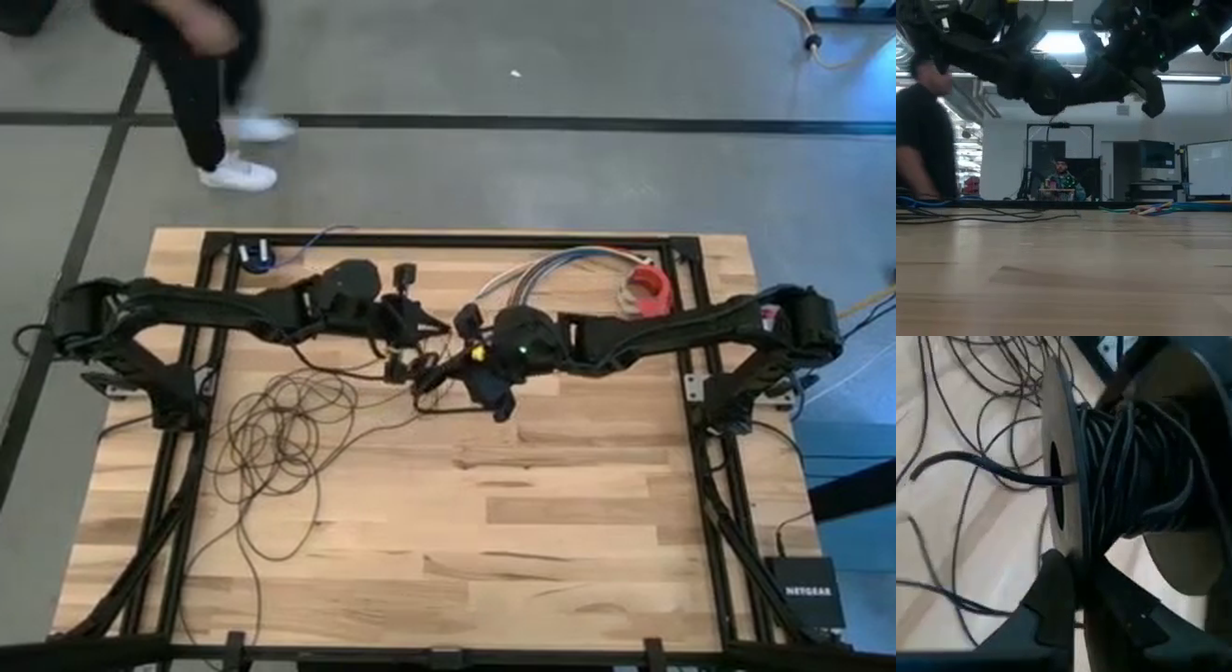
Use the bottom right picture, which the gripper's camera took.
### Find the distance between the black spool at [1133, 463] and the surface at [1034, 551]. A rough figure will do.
Approximately 222 mm

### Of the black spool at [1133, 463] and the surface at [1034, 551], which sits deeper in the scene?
The surface at [1034, 551]

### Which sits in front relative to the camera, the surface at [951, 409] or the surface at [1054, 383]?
The surface at [1054, 383]

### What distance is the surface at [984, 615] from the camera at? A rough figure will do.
Approximately 266 mm

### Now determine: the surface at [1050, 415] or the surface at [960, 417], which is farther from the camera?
The surface at [960, 417]

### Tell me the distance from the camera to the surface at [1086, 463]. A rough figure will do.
Approximately 103 mm

